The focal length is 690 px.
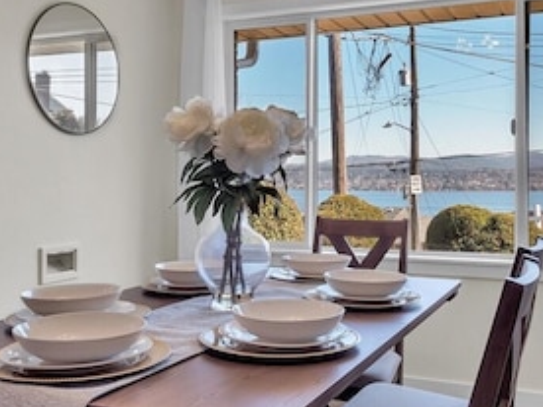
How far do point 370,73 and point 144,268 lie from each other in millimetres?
1656

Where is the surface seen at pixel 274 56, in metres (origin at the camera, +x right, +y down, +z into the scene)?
(0.02, -0.85, 3.99)

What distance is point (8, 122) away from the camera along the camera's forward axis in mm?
2998

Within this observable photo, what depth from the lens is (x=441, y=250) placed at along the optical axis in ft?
11.6

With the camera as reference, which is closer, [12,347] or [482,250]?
[12,347]

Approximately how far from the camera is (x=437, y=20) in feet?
11.7

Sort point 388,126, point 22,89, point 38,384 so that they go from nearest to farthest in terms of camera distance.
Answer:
point 38,384 < point 22,89 < point 388,126

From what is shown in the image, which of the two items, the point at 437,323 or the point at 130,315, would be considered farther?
the point at 437,323

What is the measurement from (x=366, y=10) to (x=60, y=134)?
5.59 ft

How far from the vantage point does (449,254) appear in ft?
11.4

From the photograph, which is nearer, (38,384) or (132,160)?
(38,384)

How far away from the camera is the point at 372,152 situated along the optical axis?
3.71 m

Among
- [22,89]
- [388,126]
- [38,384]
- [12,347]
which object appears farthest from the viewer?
[388,126]

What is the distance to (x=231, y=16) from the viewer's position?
3.95m

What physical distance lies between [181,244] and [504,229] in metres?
1.74

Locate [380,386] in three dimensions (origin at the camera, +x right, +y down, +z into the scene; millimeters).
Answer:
(317, 529, 1967)

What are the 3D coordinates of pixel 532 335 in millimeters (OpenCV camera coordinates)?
(1250, 632, 3237)

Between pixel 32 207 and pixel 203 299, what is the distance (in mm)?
1505

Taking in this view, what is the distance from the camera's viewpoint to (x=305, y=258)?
2.37 meters

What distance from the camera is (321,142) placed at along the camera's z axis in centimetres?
388

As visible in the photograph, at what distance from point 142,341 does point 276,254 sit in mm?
2546

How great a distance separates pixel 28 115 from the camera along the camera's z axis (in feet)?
10.2

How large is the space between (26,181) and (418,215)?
193 centimetres
